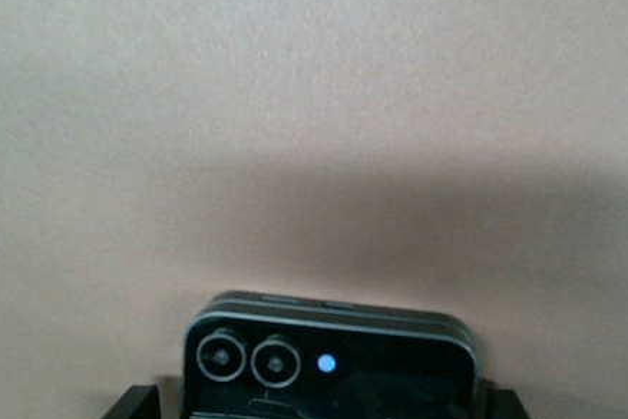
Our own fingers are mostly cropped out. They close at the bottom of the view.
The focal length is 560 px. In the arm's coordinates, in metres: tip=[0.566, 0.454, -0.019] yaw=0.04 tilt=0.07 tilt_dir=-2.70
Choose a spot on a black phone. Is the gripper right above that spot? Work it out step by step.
Black phone: at (327, 409)
Going straight down, the gripper lands at: (328, 402)
Error right in the picture ~ 0.004 m
Error up in the picture ~ 0.014 m
Picture right, in the arm's axes = (cos(yaw), sin(yaw)) = (cos(0.04), sin(0.04)) = (0.999, 0.040)
Picture up, in the arm's axes = (-sin(yaw), cos(yaw)) = (-0.040, 0.999)
Move = error right * picture right + error up * picture up = 0.004 * (0.999, 0.040) + 0.014 * (-0.040, 0.999) = (0.003, 0.014) m
New position = tip + move = (0.566, 0.454) + (0.003, 0.014) = (0.569, 0.468) m
Length of the move = sqrt(0.003**2 + 0.014**2) = 0.014 m
Lined up (within 0.02 m)? 0.014 < 0.02, so yes
